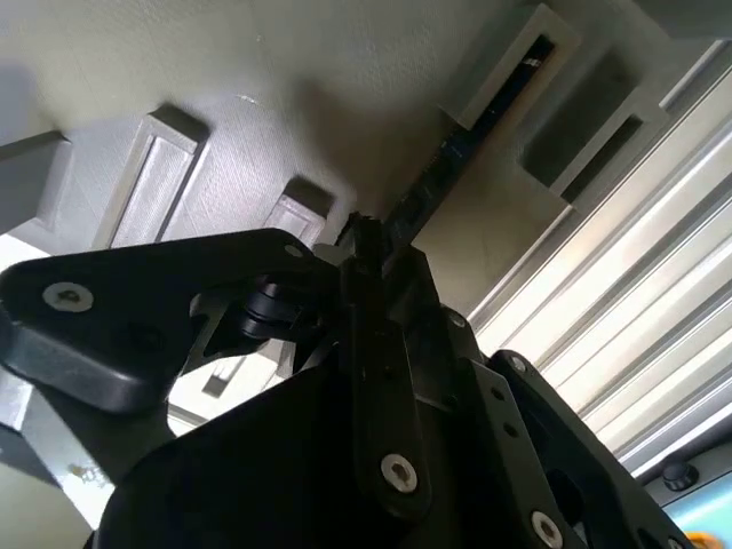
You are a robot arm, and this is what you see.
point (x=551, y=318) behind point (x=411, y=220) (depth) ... 0.047 m
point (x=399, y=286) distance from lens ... 0.135 m
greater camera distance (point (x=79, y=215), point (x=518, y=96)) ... Point (x=79, y=215)
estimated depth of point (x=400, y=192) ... 0.159 m
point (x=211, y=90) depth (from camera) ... 0.141 m
